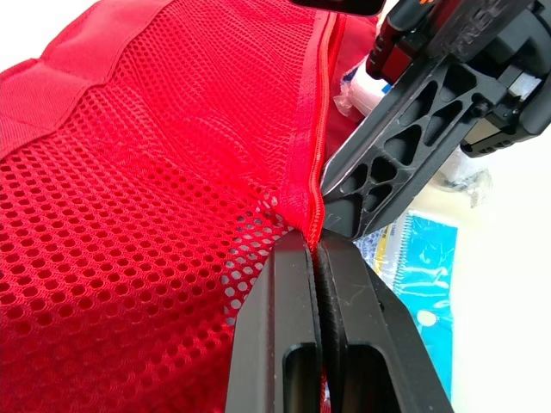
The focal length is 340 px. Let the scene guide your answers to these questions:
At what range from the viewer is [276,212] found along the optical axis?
11.2 centimetres

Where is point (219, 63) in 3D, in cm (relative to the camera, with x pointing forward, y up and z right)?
(17.7, 7.7, -3.1)

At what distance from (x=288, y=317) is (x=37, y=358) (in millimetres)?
64

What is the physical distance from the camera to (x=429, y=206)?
0.17m

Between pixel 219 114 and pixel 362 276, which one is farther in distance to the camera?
pixel 219 114

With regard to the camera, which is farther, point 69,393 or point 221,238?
point 221,238

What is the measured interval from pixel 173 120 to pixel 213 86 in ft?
0.09

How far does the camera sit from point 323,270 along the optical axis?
0.07 meters

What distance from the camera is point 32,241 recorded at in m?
0.10

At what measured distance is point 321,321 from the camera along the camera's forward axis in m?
0.07

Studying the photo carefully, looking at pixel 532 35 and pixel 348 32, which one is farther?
pixel 348 32

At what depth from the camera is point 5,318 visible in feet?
0.26

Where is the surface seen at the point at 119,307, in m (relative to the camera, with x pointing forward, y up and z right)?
(0.087, -0.025, -0.041)

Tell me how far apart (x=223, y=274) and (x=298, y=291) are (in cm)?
4.0

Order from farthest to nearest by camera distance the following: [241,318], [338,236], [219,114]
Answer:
[219,114] → [338,236] → [241,318]

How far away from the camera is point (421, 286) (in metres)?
0.14

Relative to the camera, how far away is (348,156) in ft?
0.35

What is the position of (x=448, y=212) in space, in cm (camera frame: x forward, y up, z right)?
(16.5, -0.1, 8.3)

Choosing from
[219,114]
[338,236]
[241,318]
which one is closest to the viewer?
[241,318]

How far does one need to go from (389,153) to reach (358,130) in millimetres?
12

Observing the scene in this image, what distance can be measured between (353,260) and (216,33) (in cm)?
17.3

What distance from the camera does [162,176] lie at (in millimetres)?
129

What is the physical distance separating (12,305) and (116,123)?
91 mm
